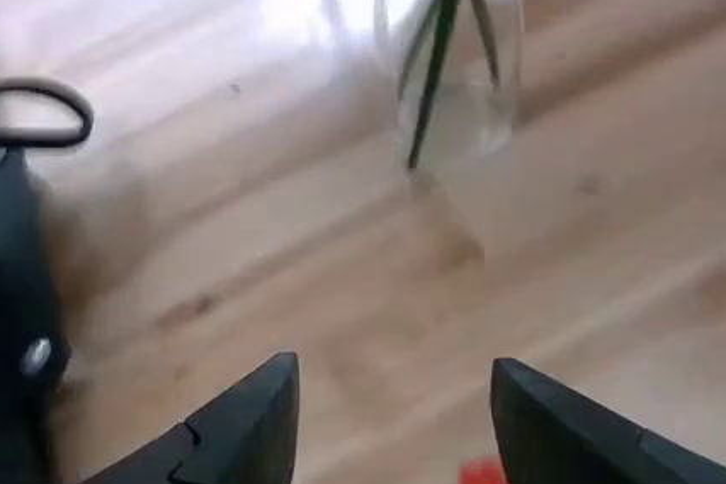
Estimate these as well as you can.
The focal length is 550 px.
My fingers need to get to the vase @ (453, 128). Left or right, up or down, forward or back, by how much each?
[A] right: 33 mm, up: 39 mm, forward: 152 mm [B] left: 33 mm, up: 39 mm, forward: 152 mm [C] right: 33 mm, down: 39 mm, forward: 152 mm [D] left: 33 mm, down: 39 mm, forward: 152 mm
A
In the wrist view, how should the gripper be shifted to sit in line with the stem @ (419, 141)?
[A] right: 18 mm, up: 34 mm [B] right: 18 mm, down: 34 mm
A
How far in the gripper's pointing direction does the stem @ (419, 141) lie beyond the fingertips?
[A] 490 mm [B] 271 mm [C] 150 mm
C
